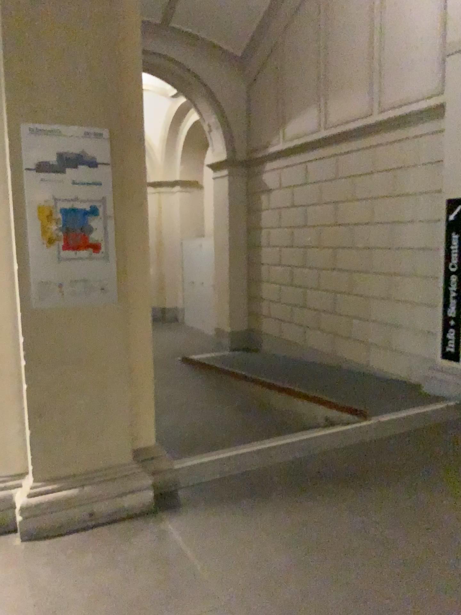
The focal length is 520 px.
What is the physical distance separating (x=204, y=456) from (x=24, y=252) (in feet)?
5.64

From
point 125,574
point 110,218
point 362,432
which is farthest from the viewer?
point 362,432

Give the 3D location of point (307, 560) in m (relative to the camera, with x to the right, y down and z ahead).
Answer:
(0.36, 1.20, 2.44)

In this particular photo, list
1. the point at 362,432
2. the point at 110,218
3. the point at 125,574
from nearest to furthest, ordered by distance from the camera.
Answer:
1. the point at 125,574
2. the point at 110,218
3. the point at 362,432

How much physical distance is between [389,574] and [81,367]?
5.92 feet

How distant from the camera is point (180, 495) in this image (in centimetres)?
304

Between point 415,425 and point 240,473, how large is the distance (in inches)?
61.1

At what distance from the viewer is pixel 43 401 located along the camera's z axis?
8.82 feet

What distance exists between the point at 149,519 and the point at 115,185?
1.83 metres

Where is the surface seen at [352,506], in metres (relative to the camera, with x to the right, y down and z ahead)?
(0.68, 1.13, 2.90)

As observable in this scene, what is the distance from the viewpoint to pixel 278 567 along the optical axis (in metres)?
2.39

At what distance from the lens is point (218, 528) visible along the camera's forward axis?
107 inches

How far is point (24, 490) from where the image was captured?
106 inches

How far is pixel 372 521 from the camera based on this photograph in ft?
9.03

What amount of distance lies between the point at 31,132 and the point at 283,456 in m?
2.52

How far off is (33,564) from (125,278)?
4.91 feet

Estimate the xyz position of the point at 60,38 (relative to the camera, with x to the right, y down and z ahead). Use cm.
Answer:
(-83, -130, 252)

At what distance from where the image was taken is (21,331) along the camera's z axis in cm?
259

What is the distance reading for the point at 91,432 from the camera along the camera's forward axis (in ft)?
9.31

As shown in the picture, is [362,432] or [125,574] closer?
[125,574]

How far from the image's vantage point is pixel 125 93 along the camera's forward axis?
2.84m

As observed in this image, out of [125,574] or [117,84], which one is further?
[117,84]
